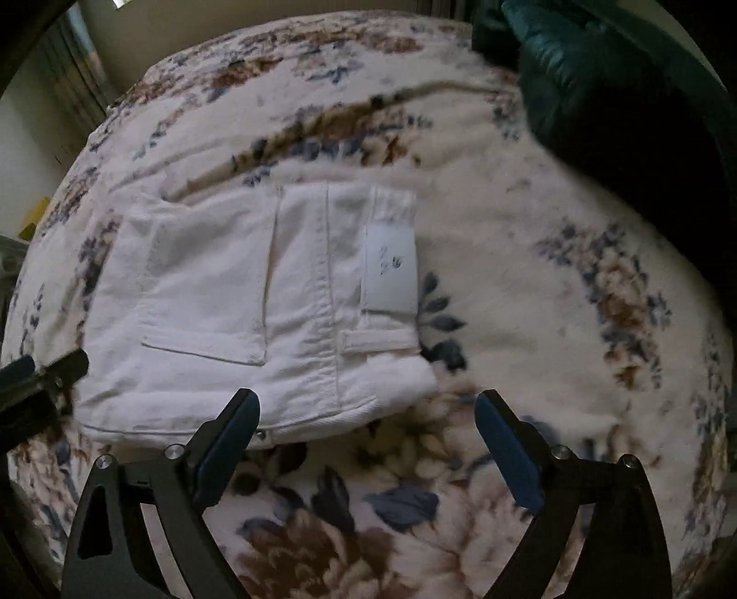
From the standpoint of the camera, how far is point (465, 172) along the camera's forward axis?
0.706 ft

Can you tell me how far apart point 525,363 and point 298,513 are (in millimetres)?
168

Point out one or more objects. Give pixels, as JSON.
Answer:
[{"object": "white paper label", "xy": [392, 270]}, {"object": "dark green padded jacket", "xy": [612, 87]}]

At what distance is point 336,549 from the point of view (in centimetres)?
12.1

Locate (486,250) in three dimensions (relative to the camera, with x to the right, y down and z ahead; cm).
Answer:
(8.8, -4.6, 19.0)

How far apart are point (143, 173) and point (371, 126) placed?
25.2cm

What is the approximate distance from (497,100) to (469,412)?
0.37m

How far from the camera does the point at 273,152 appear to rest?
217 millimetres

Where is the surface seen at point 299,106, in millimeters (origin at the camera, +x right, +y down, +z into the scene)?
(-71, -221, 238)

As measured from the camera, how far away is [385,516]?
130 mm

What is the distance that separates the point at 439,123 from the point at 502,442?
283mm

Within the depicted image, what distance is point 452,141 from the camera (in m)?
0.23

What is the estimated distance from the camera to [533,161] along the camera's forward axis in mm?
227

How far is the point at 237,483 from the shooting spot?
0.436 feet

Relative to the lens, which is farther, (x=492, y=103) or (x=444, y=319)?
(x=492, y=103)

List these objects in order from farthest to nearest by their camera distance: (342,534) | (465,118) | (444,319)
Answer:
(465,118), (444,319), (342,534)

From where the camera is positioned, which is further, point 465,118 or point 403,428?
point 465,118

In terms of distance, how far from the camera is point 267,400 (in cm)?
11.1
